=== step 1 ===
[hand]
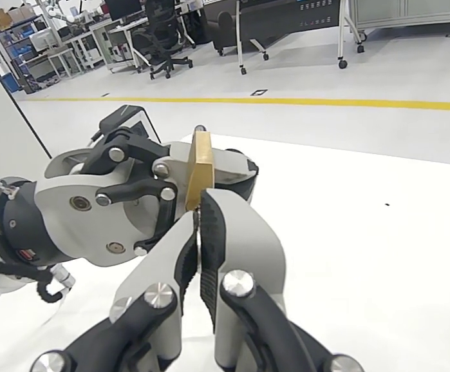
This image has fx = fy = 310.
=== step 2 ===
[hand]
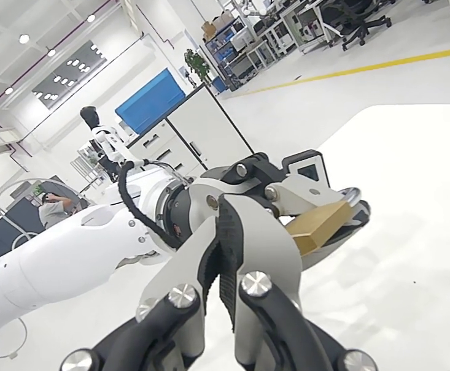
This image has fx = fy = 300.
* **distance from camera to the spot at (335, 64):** 395 cm
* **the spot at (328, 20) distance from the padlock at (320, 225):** 527 cm
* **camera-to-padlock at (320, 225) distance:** 15 cm
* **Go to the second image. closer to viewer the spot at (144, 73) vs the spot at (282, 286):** The spot at (282, 286)
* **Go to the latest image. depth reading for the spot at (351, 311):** 28 cm
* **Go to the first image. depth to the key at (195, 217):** 12 cm
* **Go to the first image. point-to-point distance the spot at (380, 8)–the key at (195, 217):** 355 cm
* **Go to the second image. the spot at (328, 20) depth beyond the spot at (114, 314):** 220 cm
